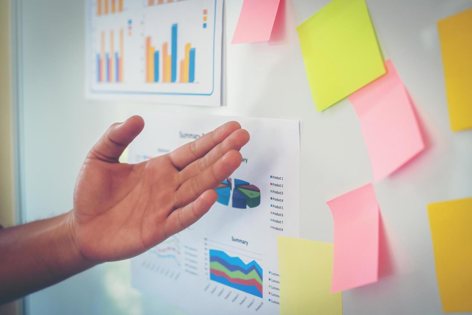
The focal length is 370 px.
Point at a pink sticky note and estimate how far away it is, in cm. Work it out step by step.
Location: (387, 123)
Edges: (385, 62), (394, 170)
Size in pixels = sqrt((394 - 385)^2 + (170 - 62)^2) = 108 px
Real size: about 7.4 cm
Depth = focal length * real size / size in pixels = 370 * 7.4 / 108 = 25.4 cm
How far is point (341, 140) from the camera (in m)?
0.270
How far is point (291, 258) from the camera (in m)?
0.295
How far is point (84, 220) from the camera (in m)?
0.330
